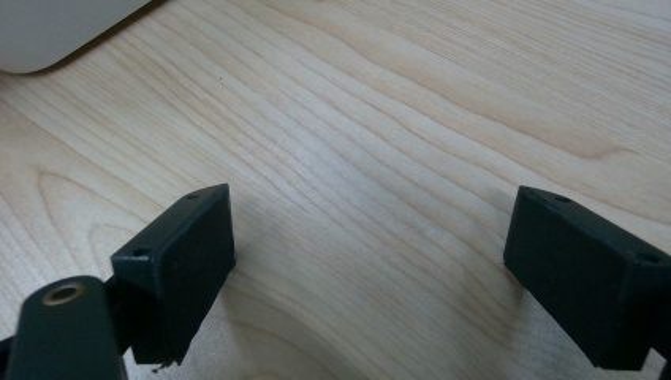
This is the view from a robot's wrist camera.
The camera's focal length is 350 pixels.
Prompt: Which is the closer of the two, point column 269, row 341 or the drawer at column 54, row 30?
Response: Point column 269, row 341

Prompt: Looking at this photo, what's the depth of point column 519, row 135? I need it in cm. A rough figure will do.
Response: Roughly 12 cm

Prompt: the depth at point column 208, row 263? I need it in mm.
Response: Roughly 76 mm

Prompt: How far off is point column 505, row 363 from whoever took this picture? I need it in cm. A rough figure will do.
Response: Roughly 9 cm

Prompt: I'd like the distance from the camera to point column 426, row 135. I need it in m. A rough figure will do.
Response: Roughly 0.12 m

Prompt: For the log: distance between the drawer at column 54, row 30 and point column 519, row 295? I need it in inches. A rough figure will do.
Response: Roughly 7 in

